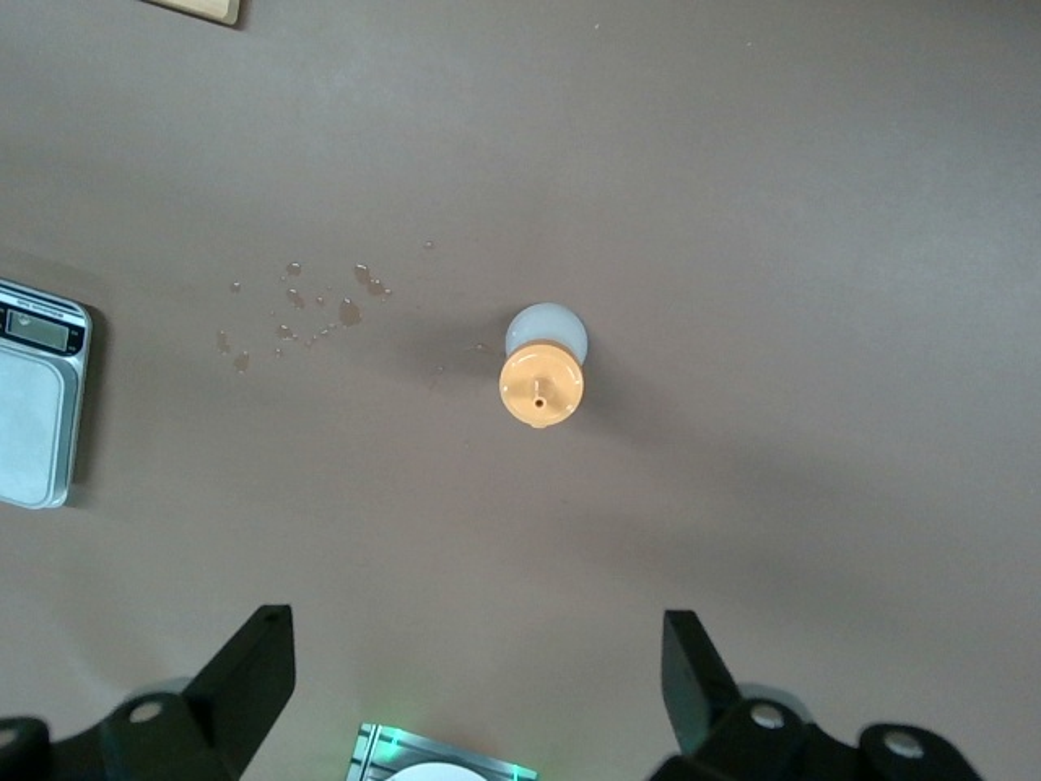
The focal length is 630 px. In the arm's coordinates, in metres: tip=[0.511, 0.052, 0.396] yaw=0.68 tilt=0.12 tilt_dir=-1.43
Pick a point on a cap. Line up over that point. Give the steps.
Cap: pixel (539, 389)
Where the gripper would land: (527, 406)
Offset right in the image ≈ 0.008 m
Offset up in the image ≈ 0.009 m
Image right, in the arm's axes = (cos(yaw), sin(yaw)) = (cos(0.68), sin(0.68)) = (0.778, 0.629)
Image up, in the arm's axes = (-sin(yaw), cos(yaw)) = (-0.629, 0.778)
Move = offset right * image right + offset up * image up = 0.008 * (0.778, 0.629) + 0.009 * (-0.629, 0.778) = (0.001, 0.012) m
New position = tip + move = (0.511, 0.052) + (0.001, 0.012) = (0.512, 0.064) m
Length of the move = sqrt(0.001^2 + 0.012^2) = 0.012 m
Lined up before the move (within 0.02 m)? 0.012 < 0.02, so yes
